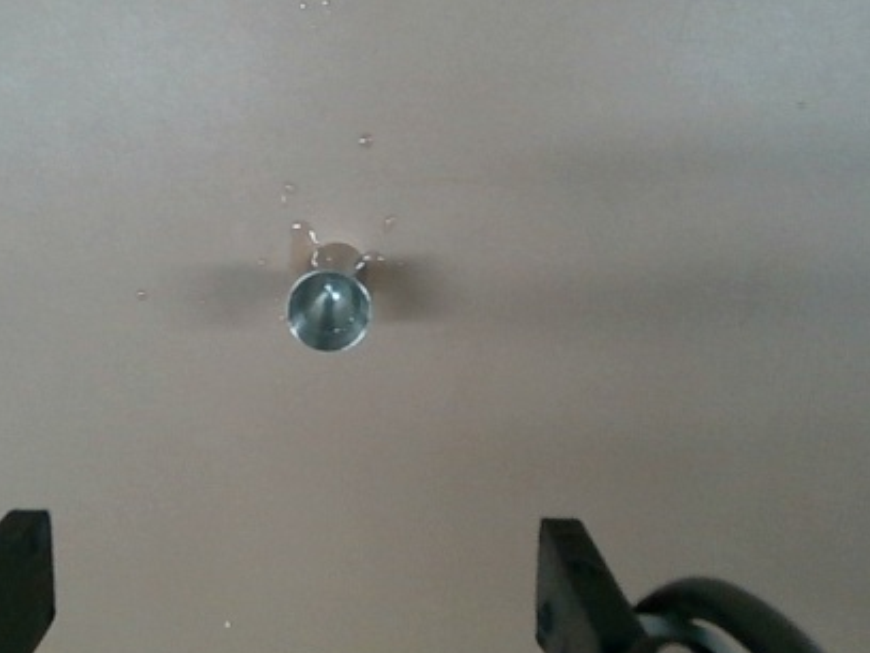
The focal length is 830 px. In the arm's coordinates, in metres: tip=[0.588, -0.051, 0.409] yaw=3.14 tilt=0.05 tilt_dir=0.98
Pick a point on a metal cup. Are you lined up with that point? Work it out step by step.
Metal cup: at (331, 308)
Where the gripper would land: (351, 256)
Offset right in the image: about -0.011 m
Offset up in the image: about -0.021 m
Image right, in the arm's axes = (cos(yaw), sin(yaw)) = (cos(3.14), sin(3.14)) = (-1.000, 0.002)
Image up, in the arm's axes = (-sin(yaw), cos(yaw)) = (-0.002, -1.000)
Move = offset right * image right + offset up * image up = -0.011 * (-1.000, 0.002) + (-0.021) * (-0.002, -1.000) = (0.011, 0.021) m
Target = tip + move = (0.588, -0.051) + (0.011, 0.021) = (0.599, -0.030) m
Distance to move = sqrt(0.011^2 + 0.021^2) = 0.024 m
Lined up (within 0.02 m)? 0.024 >= 0.02, so no
